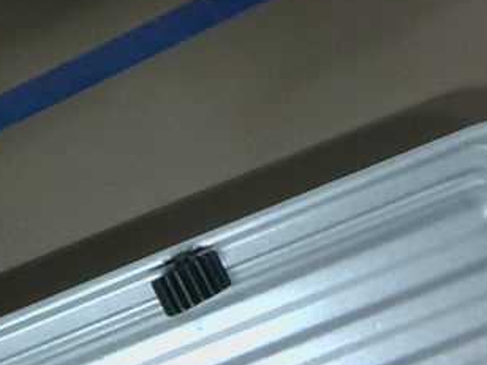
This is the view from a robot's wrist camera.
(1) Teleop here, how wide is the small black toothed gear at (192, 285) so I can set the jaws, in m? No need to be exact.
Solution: 0.02 metres
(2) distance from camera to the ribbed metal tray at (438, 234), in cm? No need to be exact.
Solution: 22 centimetres
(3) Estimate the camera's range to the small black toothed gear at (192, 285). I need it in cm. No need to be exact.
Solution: 22 centimetres
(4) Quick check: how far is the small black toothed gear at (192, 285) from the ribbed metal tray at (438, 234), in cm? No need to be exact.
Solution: 8 centimetres
